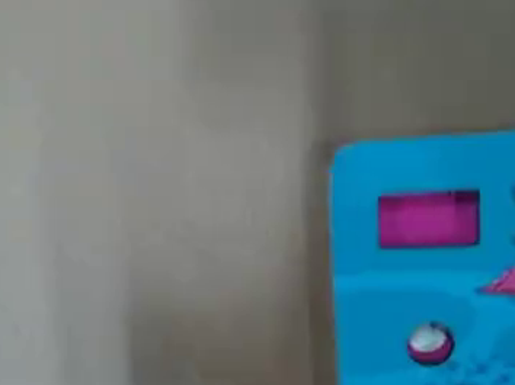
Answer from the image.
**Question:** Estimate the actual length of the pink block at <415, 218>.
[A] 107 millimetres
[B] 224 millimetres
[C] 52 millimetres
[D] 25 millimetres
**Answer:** D

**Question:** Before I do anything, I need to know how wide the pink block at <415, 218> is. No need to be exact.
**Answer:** 13 millimetres.

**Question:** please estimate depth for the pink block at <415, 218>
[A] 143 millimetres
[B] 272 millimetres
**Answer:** A

